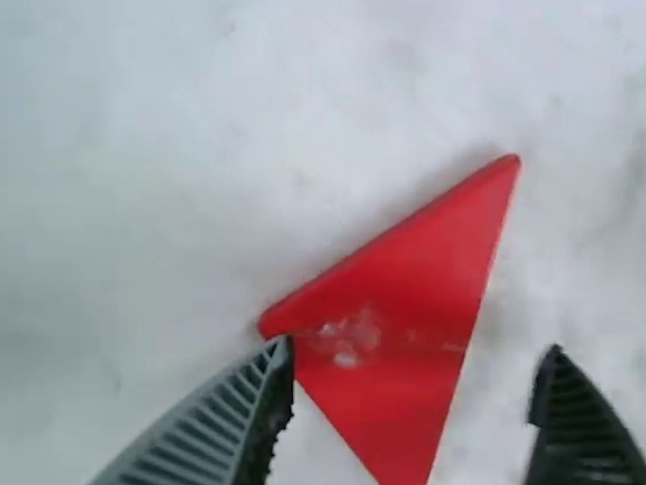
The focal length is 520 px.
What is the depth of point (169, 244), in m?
0.123
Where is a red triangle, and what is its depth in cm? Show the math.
Pixel: (381, 325)
Opposite edges: (300, 289), (468, 339)
Apparent size = sqrt((468 - 300)^2 + (339 - 289)^2) = 175 px
Actual size: about 4.0 cm
Depth = focal length * actual size / apparent size = 520 * 4.0 / 175 = 11.9 cm
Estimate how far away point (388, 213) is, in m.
0.120
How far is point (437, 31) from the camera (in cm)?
10.9
